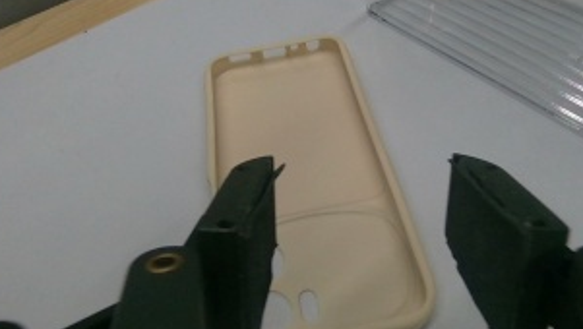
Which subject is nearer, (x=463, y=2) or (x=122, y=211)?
(x=122, y=211)

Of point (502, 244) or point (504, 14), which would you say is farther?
point (504, 14)

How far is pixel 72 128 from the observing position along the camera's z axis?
0.234 meters

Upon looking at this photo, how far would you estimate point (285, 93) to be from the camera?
229mm

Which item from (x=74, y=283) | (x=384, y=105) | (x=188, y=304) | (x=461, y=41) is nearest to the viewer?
(x=188, y=304)

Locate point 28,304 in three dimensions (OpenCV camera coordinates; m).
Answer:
(-0.104, 0.056, 0.173)

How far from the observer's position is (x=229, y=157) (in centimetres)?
20.6

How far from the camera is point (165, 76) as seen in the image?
0.827ft

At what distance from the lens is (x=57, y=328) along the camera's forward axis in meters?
0.165

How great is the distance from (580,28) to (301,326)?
0.227m

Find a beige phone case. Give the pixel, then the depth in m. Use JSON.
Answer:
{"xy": [310, 184], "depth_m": 0.190}

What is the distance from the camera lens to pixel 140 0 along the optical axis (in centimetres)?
34.5

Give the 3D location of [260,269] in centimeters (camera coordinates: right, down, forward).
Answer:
(-0.6, 2.1, 8.4)

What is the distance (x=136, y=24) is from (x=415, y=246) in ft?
0.775

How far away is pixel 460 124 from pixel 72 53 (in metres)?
0.242

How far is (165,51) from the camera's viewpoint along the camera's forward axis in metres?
0.267

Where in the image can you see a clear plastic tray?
(578, 68)

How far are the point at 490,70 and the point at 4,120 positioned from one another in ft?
0.886

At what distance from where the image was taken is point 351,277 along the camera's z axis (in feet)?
0.527
